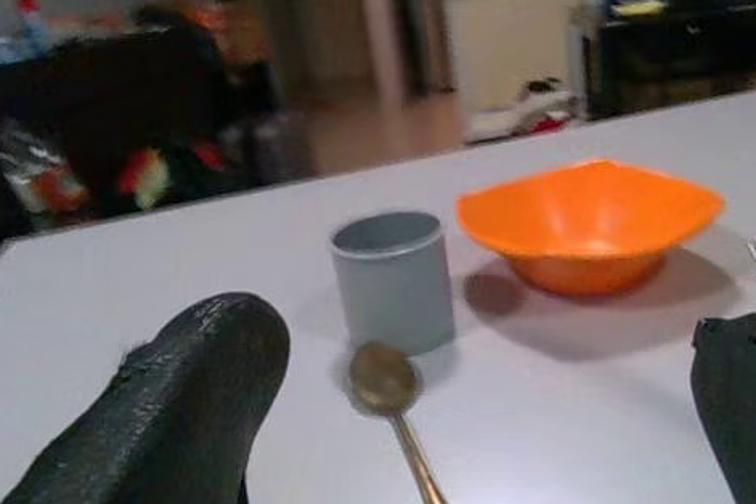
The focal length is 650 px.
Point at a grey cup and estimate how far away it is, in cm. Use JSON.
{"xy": [390, 281], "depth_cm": 41.8}
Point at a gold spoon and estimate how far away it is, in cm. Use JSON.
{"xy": [414, 469], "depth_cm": 34.5}
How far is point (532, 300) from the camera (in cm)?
48.4
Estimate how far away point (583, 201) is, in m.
0.555
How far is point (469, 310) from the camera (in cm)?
48.3
